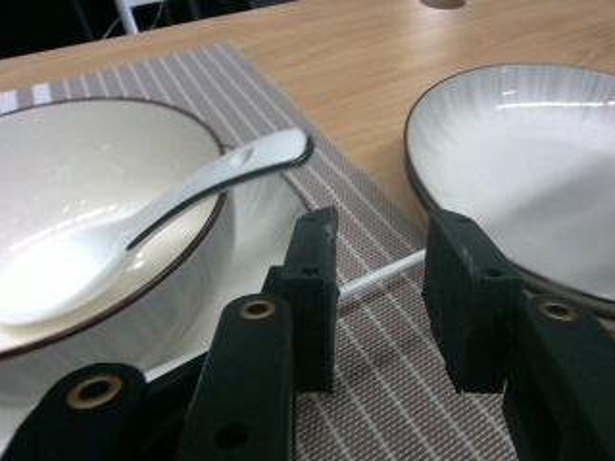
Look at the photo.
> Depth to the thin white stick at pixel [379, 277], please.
151mm or so.
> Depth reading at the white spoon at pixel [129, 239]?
I'd estimate 142mm.
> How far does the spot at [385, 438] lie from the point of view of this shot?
Its depth is about 144mm.
